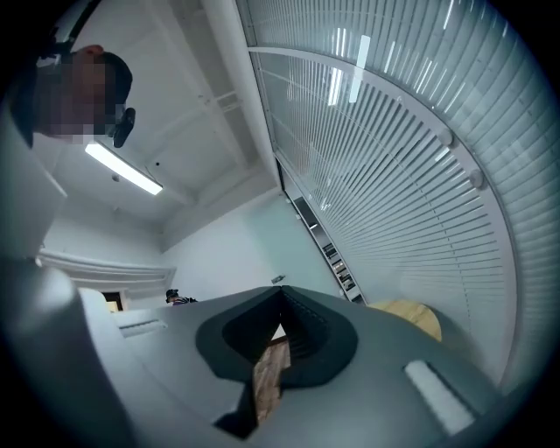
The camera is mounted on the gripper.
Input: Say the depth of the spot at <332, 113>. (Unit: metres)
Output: 0.43 meters
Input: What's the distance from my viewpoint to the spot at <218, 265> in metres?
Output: 2.15 meters
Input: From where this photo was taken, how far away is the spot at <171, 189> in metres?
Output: 1.92 meters
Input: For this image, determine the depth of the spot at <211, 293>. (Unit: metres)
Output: 2.04 meters
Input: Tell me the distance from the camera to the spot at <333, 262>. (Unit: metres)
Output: 2.00 meters
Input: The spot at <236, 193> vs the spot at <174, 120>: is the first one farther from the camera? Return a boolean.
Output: true
